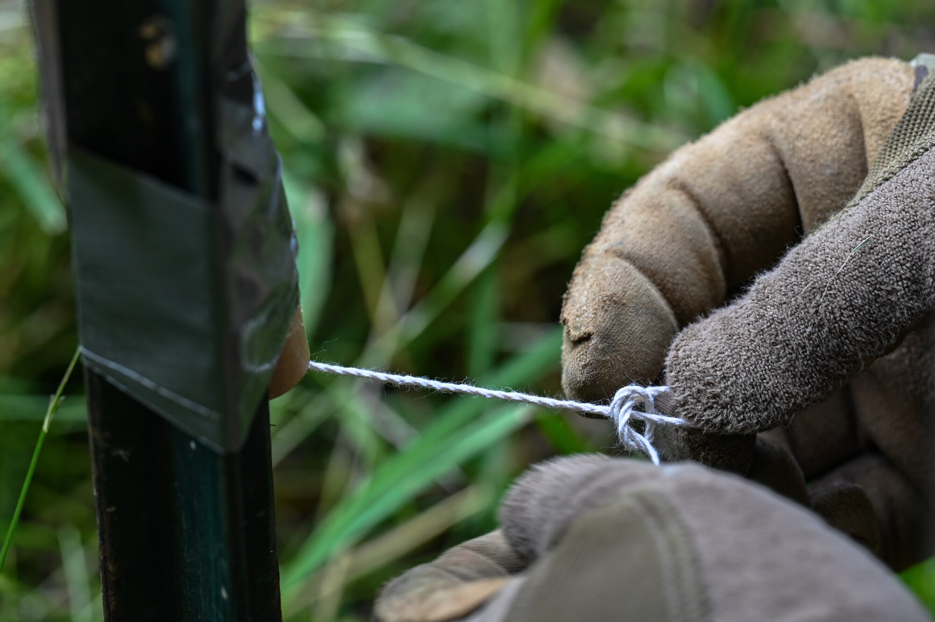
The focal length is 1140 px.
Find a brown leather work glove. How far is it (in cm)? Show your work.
Location: (647, 556)
Endpoints: (385, 586), (905, 589)
Span in pixels = √((905 − 385)² + (589 − 586)²) = 520 px
True span ≈ 8.4 cm
Distance from the camera = focal length × true span ÷ span in pixels = 1140 × 8.4 ÷ 520 = 18.4 cm
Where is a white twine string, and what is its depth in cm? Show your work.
Location: (611, 411)
Endpoints: (308, 363), (684, 425)
Span in pixels = √((684 − 308)² + (425 − 363)²) = 381 px
True span ≈ 7.8 cm
Distance from the camera = focal length × true span ÷ span in pixels = 1140 × 7.8 ÷ 381 = 23.3 cm
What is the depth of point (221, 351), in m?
0.186
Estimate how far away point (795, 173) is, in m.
0.269
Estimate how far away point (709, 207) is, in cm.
26.7
